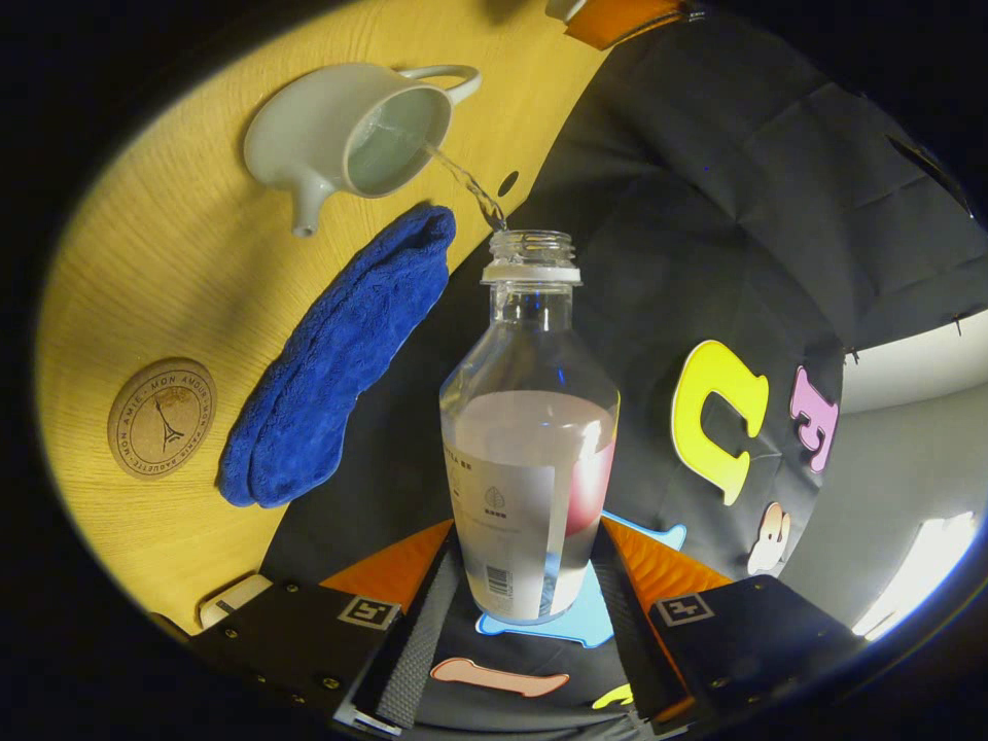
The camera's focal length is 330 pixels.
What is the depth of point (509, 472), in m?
0.083
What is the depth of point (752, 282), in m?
0.603
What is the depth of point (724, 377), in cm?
61.1
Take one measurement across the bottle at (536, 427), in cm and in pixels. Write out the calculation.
Physical span ~ 5.0 cm
Edge pixels: (442, 427), (615, 427)
Apparent span = 615 - 442 = 173 px
